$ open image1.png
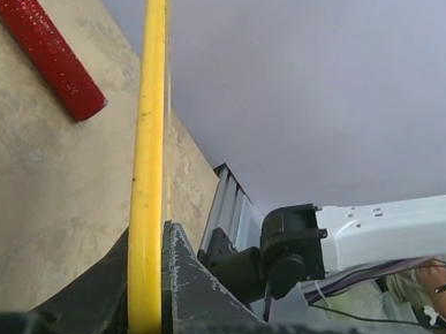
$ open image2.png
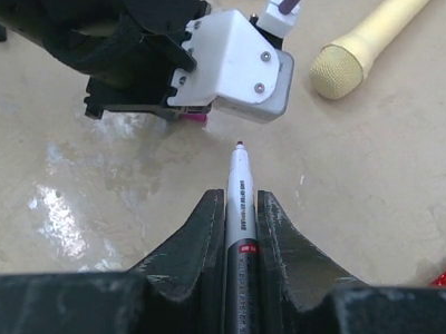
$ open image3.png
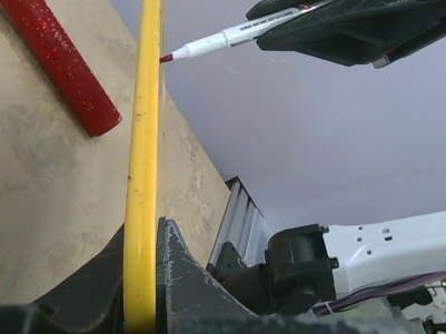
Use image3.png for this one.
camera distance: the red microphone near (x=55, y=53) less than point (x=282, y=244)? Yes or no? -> yes
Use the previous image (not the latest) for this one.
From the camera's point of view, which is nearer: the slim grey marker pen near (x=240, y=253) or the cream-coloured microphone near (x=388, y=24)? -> Going with the slim grey marker pen.
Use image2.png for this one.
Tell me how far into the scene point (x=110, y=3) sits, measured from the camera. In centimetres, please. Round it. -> Looks like 18 centimeters.
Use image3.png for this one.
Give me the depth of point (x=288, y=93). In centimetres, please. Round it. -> Roughly 73 centimeters from the viewpoint.
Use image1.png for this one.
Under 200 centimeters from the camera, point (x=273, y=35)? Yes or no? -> yes
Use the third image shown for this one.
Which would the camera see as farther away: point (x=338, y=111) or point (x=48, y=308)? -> That would be point (x=338, y=111).
